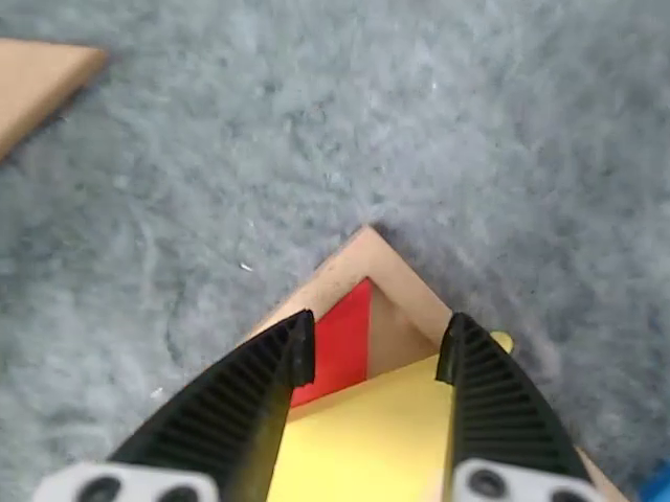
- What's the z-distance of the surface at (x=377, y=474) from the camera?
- ~141 millimeters
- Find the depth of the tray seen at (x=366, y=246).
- ~132 millimeters
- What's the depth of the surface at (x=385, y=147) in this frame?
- ~135 millimeters
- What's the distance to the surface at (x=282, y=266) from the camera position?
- ~141 millimeters
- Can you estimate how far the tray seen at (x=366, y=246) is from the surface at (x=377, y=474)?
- ~68 millimeters
